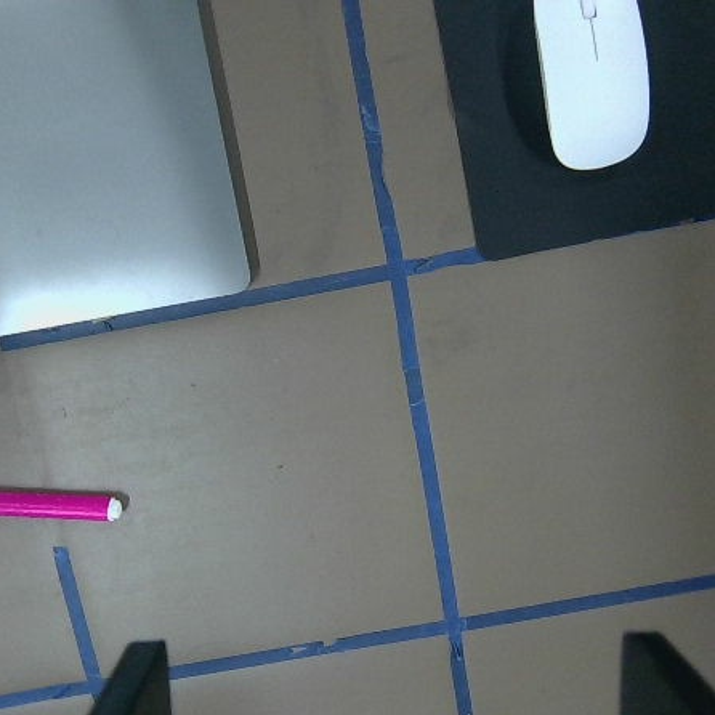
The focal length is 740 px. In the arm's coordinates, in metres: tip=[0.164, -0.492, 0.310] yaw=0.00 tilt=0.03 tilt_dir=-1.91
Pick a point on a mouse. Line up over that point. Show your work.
Mouse: at (576, 52)
Spot straight below the gripper: (361, 414)
Gap right in the picture ≈ 0.122 m
Gap up in the picture ≈ 0.209 m
Picture right, in the arm's axes = (cos(yaw), sin(yaw)) = (cos(0.00), sin(0.00)) = (1.000, 0.000)
Picture up, in the arm's axes = (-sin(yaw), cos(yaw)) = (0.000, 1.000)
Move = gap right · picture right + gap up · picture up = 0.122 · (1.000, 0.000) + 0.209 · (0.000, 1.000) = (0.122, 0.209) m
Target = tip + move = (0.164, -0.492) + (0.122, 0.209) = (0.286, -0.283) m
Length of the move = √(0.122² + 0.209²) = 0.242 m
Lined up already (within 0.02 m)? 0.242 ≥ 0.02, so no
